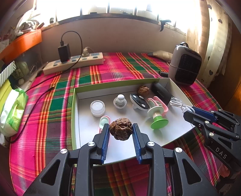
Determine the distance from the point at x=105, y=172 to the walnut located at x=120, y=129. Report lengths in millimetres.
My estimate is 77 mm.
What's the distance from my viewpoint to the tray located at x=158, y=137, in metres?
I'd say 0.150 m.
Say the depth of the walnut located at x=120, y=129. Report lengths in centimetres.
I'd say 9.8 cm.
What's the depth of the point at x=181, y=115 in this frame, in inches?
Depth: 7.3 in.
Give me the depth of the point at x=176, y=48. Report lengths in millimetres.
Maybe 204 mm.
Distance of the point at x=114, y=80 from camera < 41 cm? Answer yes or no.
Yes
